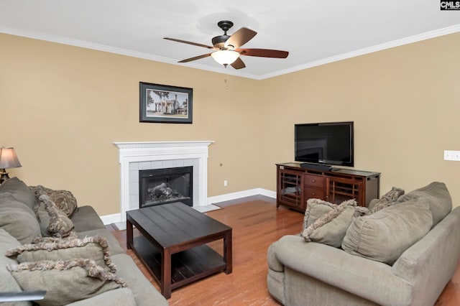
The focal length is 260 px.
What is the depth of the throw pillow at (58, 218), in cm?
204.5
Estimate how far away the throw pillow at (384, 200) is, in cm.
231.2
